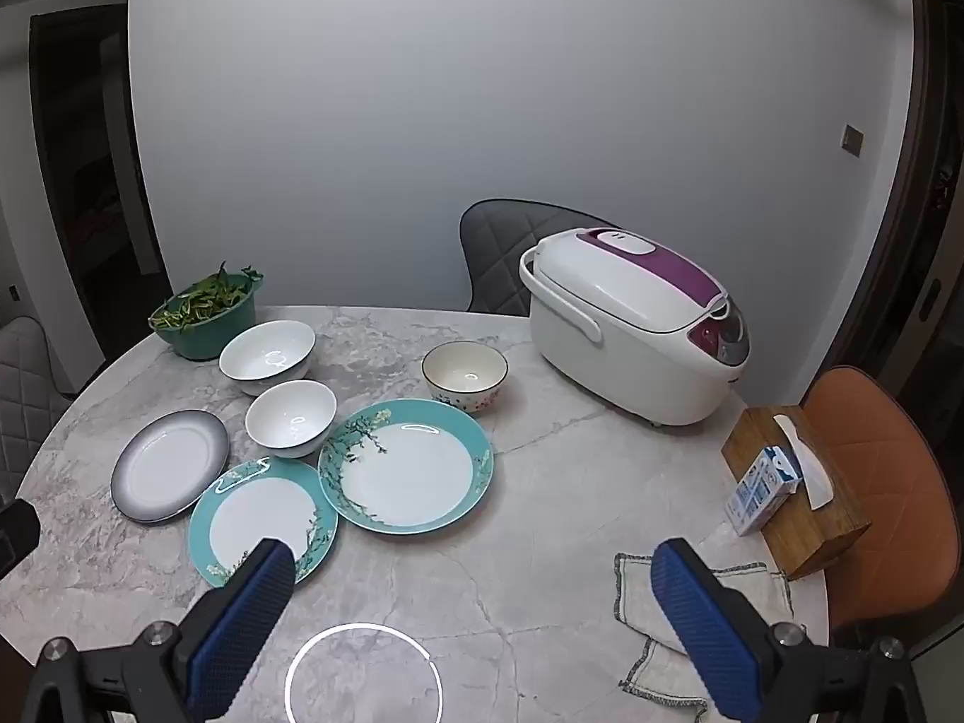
If you read the photo like a line of Hebrew text, does the dark grey plate at (177, 456) come before or after the middle?
after
Looking at this photo's reflection in a mirror, which side of the picture is the green planter at (196, 341) on, left or right?
right
If the image were mistakenly rotated a full 360 degrees, which side of centre would the dark grey plate at (177, 456) land on, right or left?
left
If an object sitting exactly at the photo's centre swapped places with the green planter at (196, 341), which way would that object move, left or right?
left
